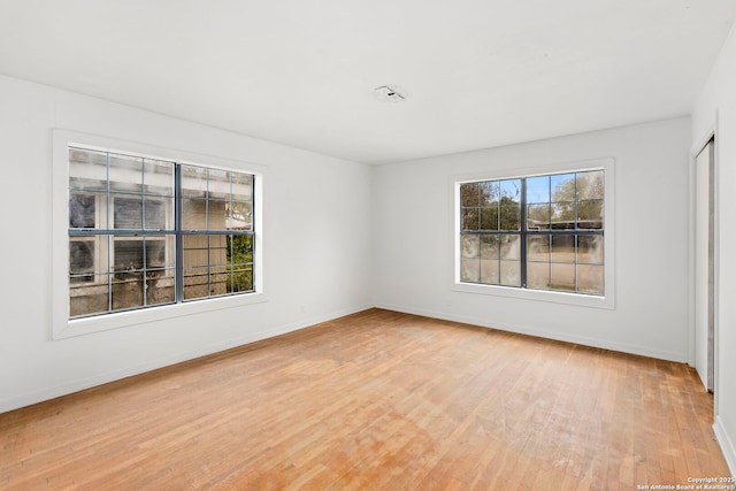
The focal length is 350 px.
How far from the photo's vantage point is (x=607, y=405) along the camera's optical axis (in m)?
2.79

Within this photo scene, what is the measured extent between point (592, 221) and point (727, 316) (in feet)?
7.94

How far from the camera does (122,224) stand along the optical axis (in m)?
4.79

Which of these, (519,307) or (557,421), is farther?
(519,307)

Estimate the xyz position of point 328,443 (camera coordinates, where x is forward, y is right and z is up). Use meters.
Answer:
(2.30, -0.26, -1.31)

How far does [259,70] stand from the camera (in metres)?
2.62

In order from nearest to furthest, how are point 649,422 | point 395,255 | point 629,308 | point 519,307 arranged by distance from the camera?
point 649,422, point 629,308, point 519,307, point 395,255

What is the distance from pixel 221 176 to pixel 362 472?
14.6ft

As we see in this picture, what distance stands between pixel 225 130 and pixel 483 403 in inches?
156

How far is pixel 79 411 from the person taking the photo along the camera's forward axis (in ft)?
8.94

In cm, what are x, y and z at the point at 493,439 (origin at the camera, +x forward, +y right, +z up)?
(234, 85, -131)

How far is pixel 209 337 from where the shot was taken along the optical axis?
4.02m

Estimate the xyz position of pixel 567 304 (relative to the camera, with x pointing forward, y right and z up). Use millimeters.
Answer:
(4359, 2505, -736)

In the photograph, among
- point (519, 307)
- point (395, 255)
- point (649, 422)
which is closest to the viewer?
point (649, 422)

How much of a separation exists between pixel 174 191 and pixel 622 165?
5.04 metres

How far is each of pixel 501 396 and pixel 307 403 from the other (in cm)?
164

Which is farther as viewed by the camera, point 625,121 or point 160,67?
point 625,121

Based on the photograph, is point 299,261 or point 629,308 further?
point 299,261

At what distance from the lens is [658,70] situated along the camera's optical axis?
261 centimetres

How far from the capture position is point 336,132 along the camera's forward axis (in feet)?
13.9

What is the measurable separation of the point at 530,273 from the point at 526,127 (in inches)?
80.3

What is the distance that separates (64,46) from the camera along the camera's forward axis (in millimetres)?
2295

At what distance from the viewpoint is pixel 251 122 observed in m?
3.85
